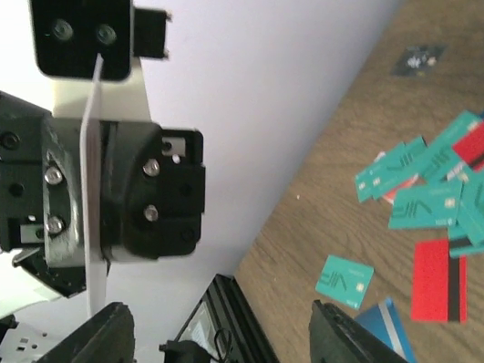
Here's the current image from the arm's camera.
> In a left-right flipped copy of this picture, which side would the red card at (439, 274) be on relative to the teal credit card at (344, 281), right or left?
left
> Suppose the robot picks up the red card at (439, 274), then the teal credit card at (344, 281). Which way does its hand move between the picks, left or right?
left
